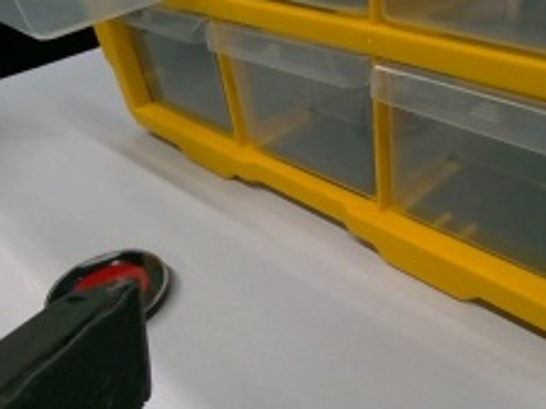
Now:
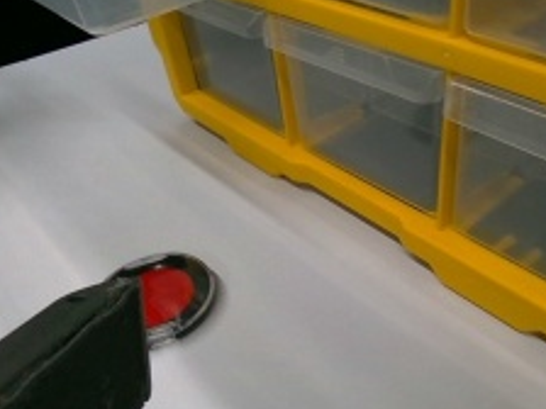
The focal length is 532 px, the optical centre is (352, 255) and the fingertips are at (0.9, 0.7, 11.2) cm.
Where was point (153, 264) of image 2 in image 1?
[108, 262]
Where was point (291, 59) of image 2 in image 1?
[234, 61]
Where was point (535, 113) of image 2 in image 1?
[449, 86]
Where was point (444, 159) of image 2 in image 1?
[378, 141]
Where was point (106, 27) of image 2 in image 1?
[52, 32]
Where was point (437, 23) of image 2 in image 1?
[360, 13]
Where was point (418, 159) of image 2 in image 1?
[361, 152]
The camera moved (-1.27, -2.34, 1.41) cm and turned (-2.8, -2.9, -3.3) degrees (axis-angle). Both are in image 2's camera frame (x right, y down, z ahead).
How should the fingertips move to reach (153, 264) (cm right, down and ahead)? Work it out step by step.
Match in image 1: (108, 262)
Lens distortion: small
Corrected for the turn = (108, 262) rotated by (2.8, 2.9, 3.3) degrees = (140, 223)
Parallax in y = 223 − 264 = -41 px
Pixels from centre = 223 − 255 = -32 px
Depth = (focal length × move down − pixels from centre × move ahead) / parallax = (532 × (-2.34) − (-32) × 1.41) / (-41) = (-1244.88 − (-45.12)) / (-41) = -1199.76 / (-41) = 29.3 cm
Right of the camera = (x − centre x) × depth / focal length = (153 − 352) × 29.3 / 532 = -11.0 cm
Down from the camera = (y − centre y) × depth / focal length = (264 − 255) × 29.3 / 532 = 0.5 cm
Offset = (right, down, depth) − fingertips = (-11.0, 0.5, 29.3) − (0.9, 0.7, 11.2) = (-11.9, -0.2, 18.1) cm
Between the fingers? no
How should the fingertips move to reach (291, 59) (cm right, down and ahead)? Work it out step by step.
Match in image 1: (234, 61)
Lens distortion: small
Corrected for the turn = (234, 61) rotated by (2.8, 2.9, 3.3) degrees = (272, 27)
Parallax in y = 27 − 59 = -32 px
Pixels from centre = 27 − 255 = -228 px
Depth = (focal length × move down − pixels from centre × move ahead) / parallax = (532 × (-2.34) − (-228) × 1.41) / (-32) = (-1244.88 − (-321.48)) / (-32) = -923.4 / (-32) = 28.9 cm
Right of the camera = (x − centre x) × depth / focal length = (291 − 352) × 28.9 / 532 = -3.3 cm
Down from the camera = (y − centre y) × depth / focal length = (59 − 255) × 28.9 / 532 = -10.6 cm
Offset = (right, down, depth) − fingertips = (-3.3, -10.6, 28.9) − (0.9, 0.7, 11.2) = (-4.2, -11.3, 17.7) cm
Between the fingers? no
